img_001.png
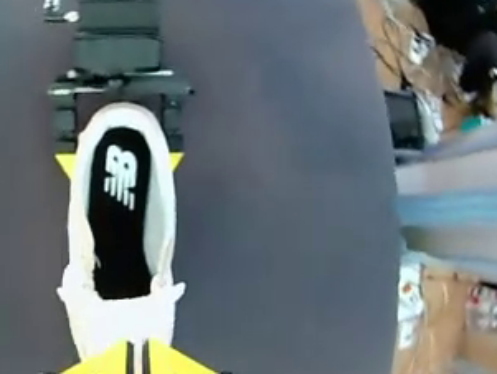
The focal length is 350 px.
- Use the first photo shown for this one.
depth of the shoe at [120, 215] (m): 0.316
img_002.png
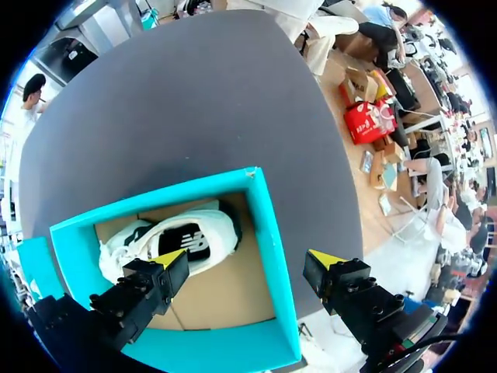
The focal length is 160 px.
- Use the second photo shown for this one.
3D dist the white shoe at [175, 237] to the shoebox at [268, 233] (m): 0.149
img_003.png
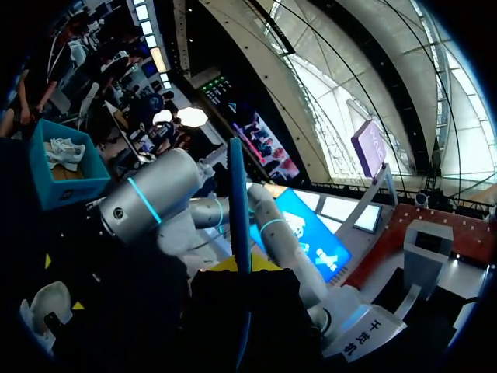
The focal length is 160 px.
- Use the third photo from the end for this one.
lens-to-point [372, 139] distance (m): 0.489
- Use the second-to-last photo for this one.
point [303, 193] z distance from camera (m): 0.297
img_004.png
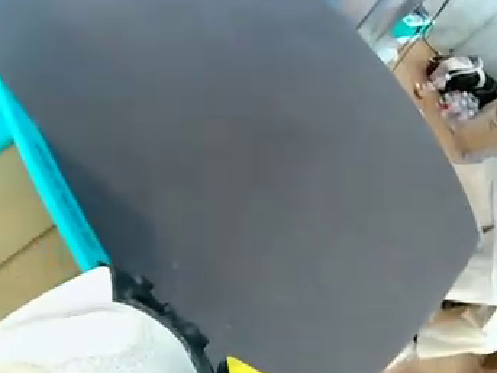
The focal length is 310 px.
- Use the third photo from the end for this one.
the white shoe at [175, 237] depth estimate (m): 0.226
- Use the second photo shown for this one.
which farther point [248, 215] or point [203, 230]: point [248, 215]
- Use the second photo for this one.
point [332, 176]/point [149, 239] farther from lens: point [332, 176]
